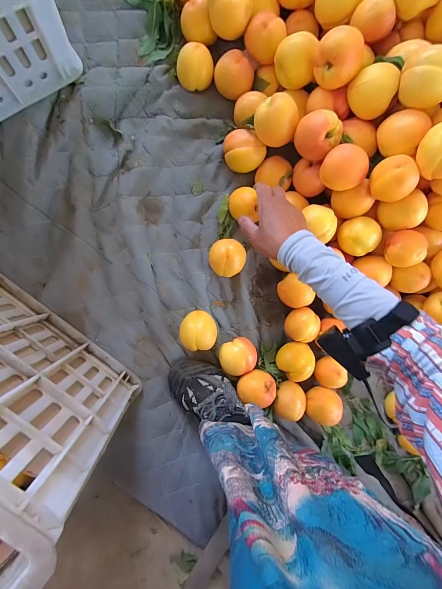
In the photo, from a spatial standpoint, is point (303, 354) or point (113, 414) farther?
point (303, 354)

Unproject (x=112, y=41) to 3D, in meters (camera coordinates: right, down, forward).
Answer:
(-0.183, -0.424, 0.481)

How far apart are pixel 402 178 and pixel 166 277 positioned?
380mm

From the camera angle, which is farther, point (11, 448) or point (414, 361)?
point (414, 361)

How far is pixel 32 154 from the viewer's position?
446 millimetres

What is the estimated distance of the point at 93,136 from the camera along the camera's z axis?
0.486m

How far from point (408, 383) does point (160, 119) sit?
0.531m

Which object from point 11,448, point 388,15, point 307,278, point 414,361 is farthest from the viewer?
point 388,15

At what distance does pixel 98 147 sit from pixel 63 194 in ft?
0.332

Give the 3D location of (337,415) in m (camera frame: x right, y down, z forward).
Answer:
(0.203, 0.211, 0.501)

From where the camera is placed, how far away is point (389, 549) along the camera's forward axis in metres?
0.146

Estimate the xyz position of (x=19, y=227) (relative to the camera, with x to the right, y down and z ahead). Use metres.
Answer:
(-0.322, -0.108, 0.459)

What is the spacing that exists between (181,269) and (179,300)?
0.056 metres

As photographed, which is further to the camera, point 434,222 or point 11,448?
point 434,222

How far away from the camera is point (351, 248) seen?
0.459 m

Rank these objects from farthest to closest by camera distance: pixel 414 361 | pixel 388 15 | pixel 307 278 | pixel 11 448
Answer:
pixel 388 15
pixel 307 278
pixel 414 361
pixel 11 448

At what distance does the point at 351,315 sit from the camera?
12.85 inches

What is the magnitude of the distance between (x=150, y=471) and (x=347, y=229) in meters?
0.528

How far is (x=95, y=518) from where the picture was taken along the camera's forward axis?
520 mm

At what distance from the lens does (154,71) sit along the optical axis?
0.477 m

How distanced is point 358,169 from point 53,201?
47.2cm

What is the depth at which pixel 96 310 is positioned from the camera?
1.572 feet

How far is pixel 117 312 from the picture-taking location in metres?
0.493
